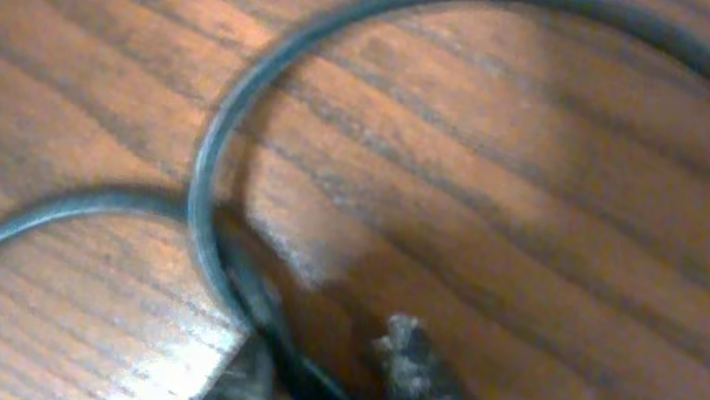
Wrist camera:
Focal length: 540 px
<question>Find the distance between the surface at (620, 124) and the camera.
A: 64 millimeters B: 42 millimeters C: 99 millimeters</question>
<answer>C</answer>
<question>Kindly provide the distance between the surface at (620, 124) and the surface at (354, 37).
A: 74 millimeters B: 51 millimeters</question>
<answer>B</answer>
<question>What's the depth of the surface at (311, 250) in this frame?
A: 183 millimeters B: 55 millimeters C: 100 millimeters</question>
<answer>C</answer>
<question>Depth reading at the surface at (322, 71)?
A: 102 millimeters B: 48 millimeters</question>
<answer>A</answer>
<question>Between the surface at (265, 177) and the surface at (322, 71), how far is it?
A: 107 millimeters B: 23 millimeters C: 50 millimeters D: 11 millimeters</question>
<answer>B</answer>
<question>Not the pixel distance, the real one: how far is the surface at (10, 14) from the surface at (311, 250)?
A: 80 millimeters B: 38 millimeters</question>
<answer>A</answer>
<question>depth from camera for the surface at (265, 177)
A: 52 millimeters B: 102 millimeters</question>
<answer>B</answer>
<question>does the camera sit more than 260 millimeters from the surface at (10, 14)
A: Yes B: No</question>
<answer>B</answer>
